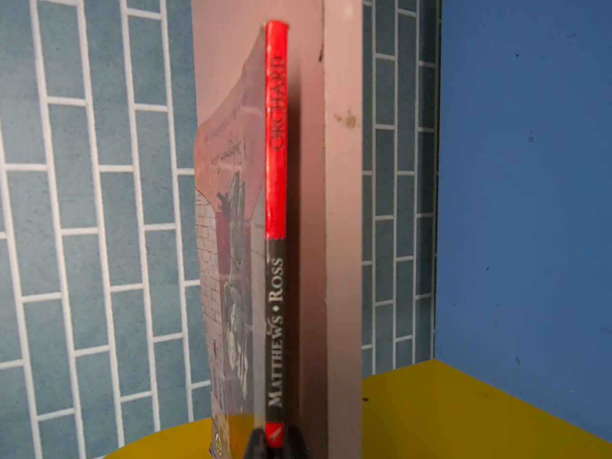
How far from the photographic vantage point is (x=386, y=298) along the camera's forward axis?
496 mm

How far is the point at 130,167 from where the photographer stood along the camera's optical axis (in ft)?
1.088

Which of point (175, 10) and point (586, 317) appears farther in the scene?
point (175, 10)

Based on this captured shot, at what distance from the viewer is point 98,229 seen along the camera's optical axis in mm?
323

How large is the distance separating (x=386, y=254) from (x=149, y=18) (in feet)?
1.298

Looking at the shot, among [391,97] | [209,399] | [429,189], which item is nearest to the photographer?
[209,399]

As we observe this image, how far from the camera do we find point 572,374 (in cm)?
28.3

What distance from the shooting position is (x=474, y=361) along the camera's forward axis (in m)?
0.354

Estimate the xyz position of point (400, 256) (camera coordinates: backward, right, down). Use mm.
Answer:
(-502, 136, 39)

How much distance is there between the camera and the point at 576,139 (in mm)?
276

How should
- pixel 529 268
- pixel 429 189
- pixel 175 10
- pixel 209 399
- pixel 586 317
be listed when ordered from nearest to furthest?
pixel 586 317
pixel 529 268
pixel 175 10
pixel 209 399
pixel 429 189

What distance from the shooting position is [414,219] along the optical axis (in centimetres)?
50.9

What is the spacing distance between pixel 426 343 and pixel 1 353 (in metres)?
0.552

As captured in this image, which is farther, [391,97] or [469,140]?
[391,97]

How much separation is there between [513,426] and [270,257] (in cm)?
31.5

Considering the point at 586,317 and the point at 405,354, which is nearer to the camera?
the point at 586,317

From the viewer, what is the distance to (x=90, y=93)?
0.314 m

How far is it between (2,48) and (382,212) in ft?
1.480

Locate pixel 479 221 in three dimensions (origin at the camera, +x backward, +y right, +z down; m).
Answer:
(-0.346, 0.169, -0.006)

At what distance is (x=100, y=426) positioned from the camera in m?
0.338

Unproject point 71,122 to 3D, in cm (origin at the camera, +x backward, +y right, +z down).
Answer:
(-30.8, -23.2, -9.8)

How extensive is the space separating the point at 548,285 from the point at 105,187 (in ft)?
1.370

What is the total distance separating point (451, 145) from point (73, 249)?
40.4 centimetres
